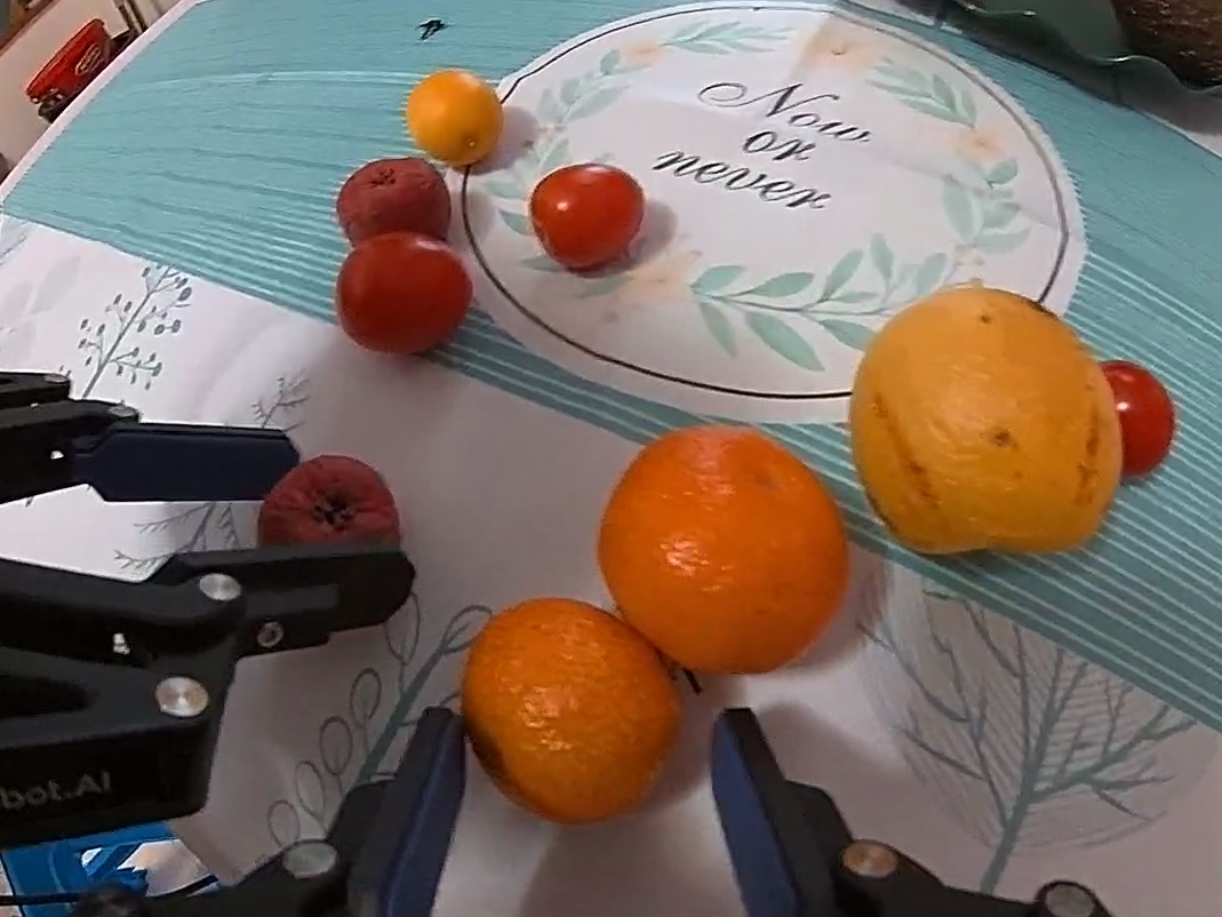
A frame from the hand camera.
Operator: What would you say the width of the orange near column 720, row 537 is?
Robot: roughly 4.3 centimetres
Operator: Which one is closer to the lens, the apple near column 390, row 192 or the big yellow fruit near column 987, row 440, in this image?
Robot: The big yellow fruit is closest.
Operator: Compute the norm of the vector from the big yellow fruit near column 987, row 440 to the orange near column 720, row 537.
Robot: 4.6 centimetres or so.
